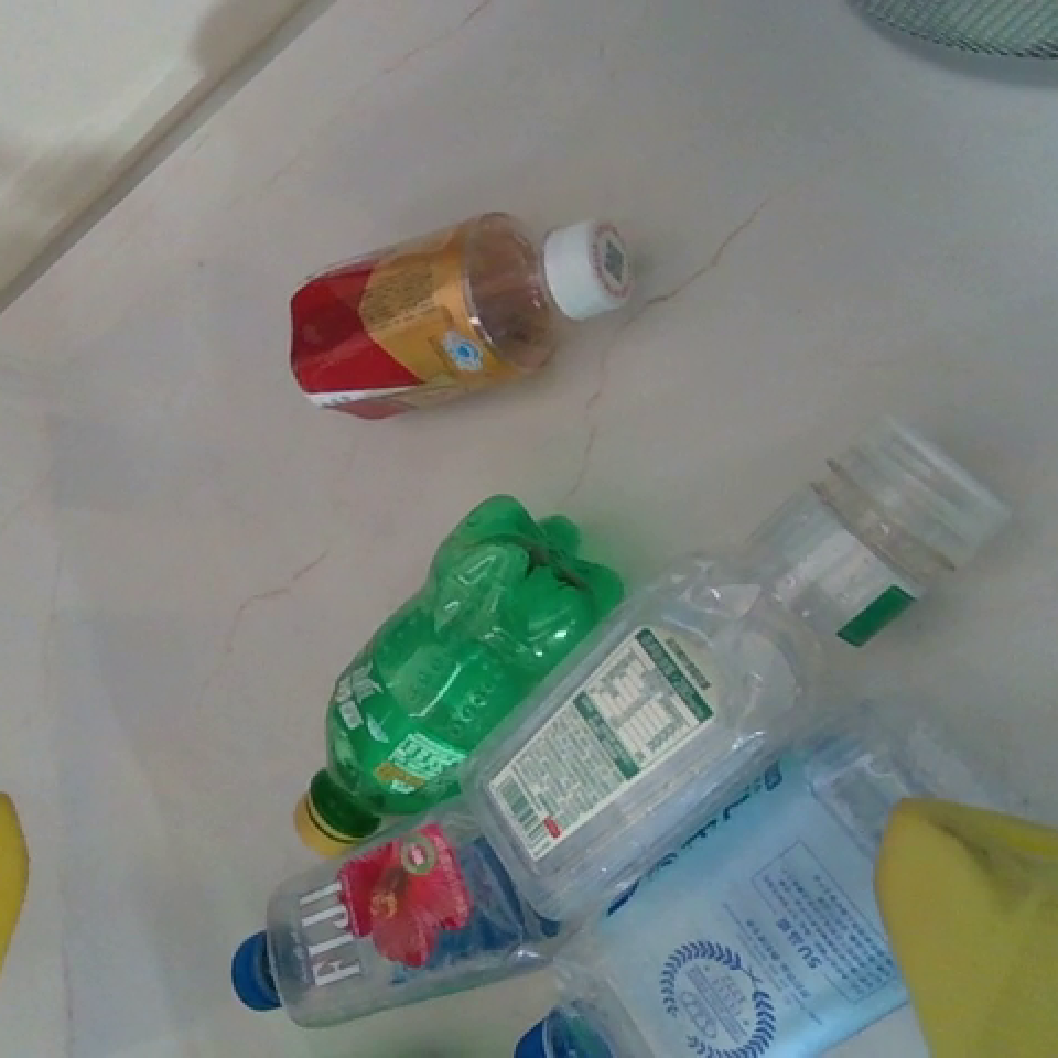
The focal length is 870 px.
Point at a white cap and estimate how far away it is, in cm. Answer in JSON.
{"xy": [587, 254], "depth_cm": 27.0}
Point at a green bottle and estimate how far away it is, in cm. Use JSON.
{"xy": [510, 600], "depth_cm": 26.6}
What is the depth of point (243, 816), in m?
0.428
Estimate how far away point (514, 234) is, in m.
0.303
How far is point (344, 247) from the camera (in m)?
0.413
